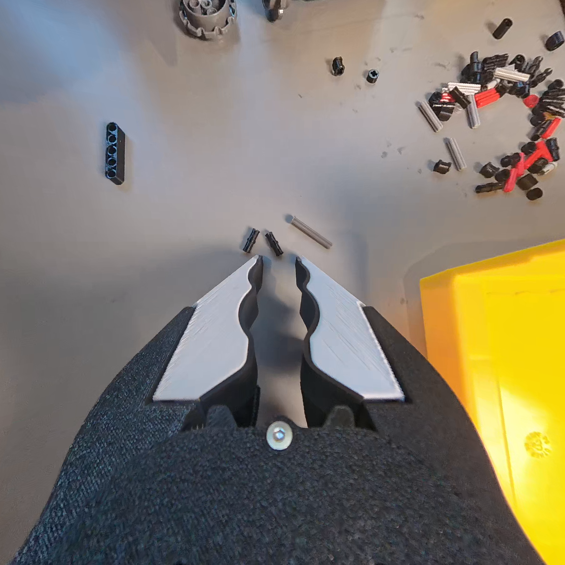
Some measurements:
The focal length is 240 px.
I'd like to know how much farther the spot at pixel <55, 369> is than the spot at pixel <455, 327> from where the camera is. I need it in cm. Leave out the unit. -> 4.2
